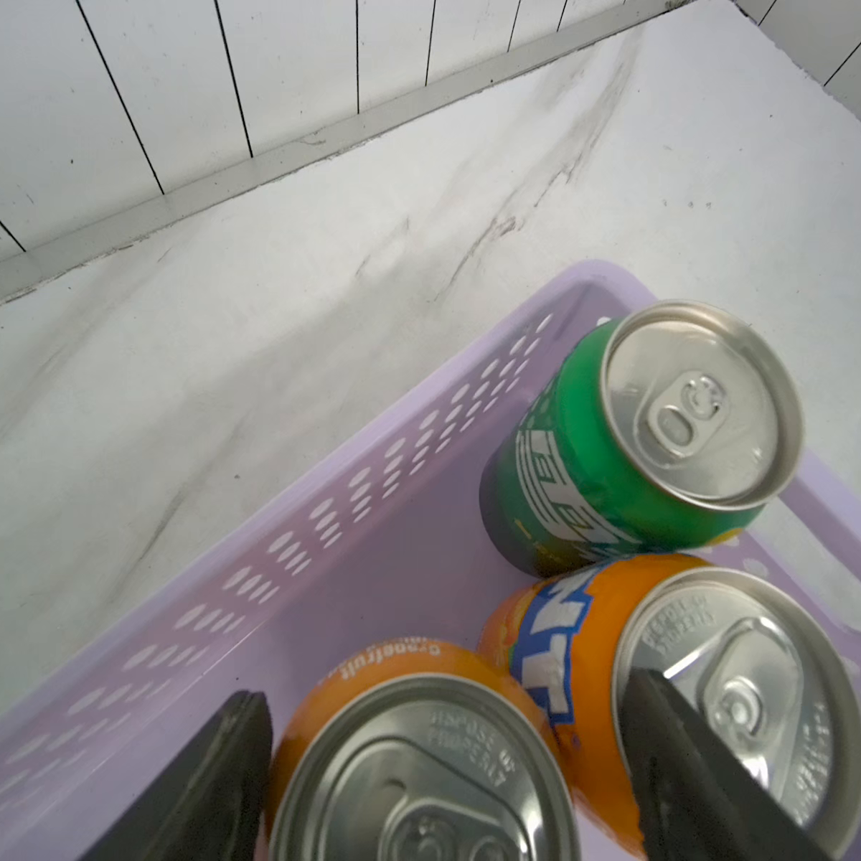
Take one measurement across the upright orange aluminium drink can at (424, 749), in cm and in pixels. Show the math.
Real size ≈ 4.9 cm
Edge pixels: (280, 749), (552, 749)
Size in the image = 552 - 280 = 272 px
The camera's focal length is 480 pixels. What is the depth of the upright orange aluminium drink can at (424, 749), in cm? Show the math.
Depth = focal length * real size / size in the image = 480 * 4.9 / 272 = 8.6 cm
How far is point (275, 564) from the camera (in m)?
0.15
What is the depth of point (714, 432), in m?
0.12
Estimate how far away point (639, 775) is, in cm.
8.4
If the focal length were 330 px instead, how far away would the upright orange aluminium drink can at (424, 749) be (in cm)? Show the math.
Depth = focal length * real size / size in the image = 330 * 4.9 / 272 = 5.9 cm
